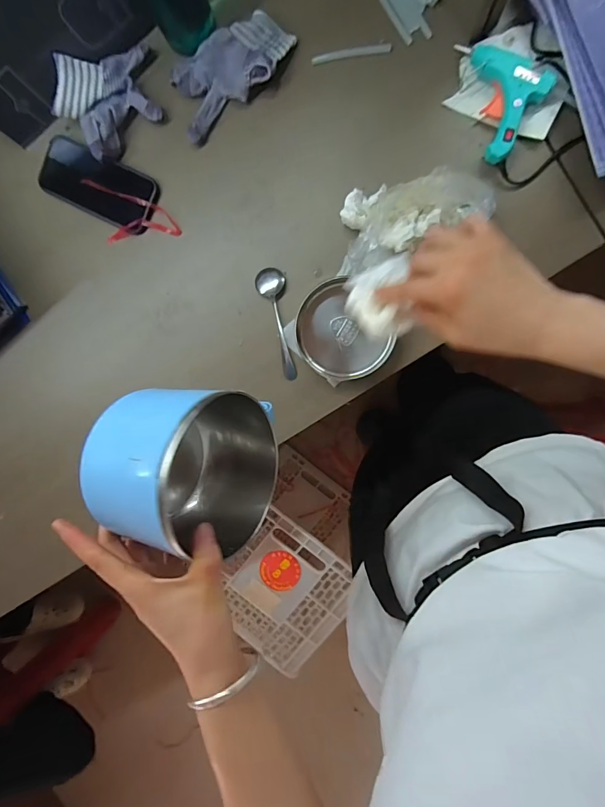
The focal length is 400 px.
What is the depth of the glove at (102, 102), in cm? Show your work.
Edge pixels: (116, 54), (116, 160)
Real span across the view ≈ 14.0 cm
Apparent span = 160 - 54 = 106 px
Depth = focal length · real span / apparent span = 400 · 14.0 / 106 = 52.8 cm
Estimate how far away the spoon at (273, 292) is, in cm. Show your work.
Edge pixels: (272, 267), (286, 378)
Real span across the view ≈ 15.6 cm
Apparent span = √((286 - 272)² + (378 - 267)²) = 112 px
Depth = focal length · real span / apparent span = 400 · 15.6 / 112 = 55.7 cm
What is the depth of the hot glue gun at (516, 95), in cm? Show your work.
Edge pixels: (494, 44), (494, 166)
Real span across the view ≈ 14.6 cm
Apparent span = 166 - 44 = 122 px
Depth = focal length · real span / apparent span = 400 · 14.6 / 122 = 47.9 cm
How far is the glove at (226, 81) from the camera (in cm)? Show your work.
Edge pixels: (189, 137), (295, 36)
Real span across the view ≈ 18.9 cm
Apparent span = √((295 - 189)² + (137 - 36)²) = 146 px
Depth = focal length · real span / apparent span = 400 · 18.9 / 146 = 51.8 cm
